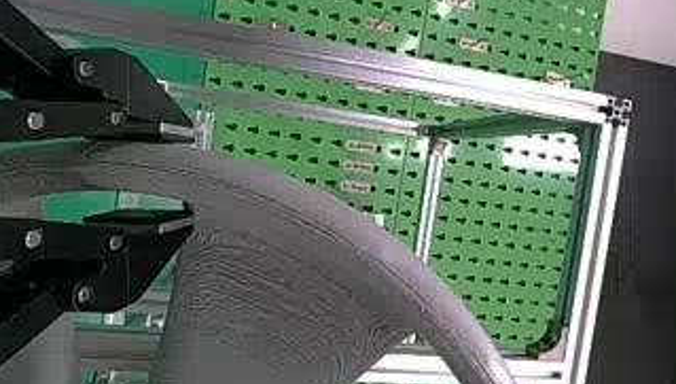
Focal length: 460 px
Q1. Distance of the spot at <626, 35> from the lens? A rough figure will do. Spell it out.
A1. one hundred thirty-one centimetres

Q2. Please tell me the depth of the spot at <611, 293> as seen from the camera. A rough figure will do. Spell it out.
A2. one hundred thirty-three centimetres

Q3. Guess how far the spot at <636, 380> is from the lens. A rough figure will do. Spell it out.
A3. one hundred thirty-eight centimetres

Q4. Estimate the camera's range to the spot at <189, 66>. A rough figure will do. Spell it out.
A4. one hundred five centimetres

